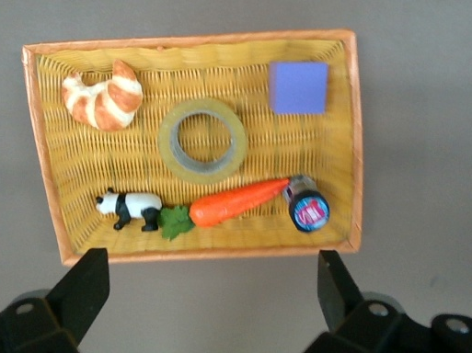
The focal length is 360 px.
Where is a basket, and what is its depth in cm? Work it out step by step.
Position in the image: (224, 67)
Opposite edges: (39, 155), (360, 139)
Span in pixels = √((360 − 39)² + (155 − 139)²) = 321 px
True span ≈ 39.3 cm
Distance = focal length × true span ÷ span in pixels = 360 × 39.3 ÷ 321 = 44.1 cm
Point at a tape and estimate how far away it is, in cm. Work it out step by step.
Position in the image: (194, 171)
Opposite edges: (158, 141), (247, 141)
Span in pixels = 247 − 158 = 89 px
True span ≈ 11.2 cm
Distance = focal length × true span ÷ span in pixels = 360 × 11.2 ÷ 89 = 45.3 cm
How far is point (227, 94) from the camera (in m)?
0.486
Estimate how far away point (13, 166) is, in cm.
50.0
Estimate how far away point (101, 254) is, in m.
0.144
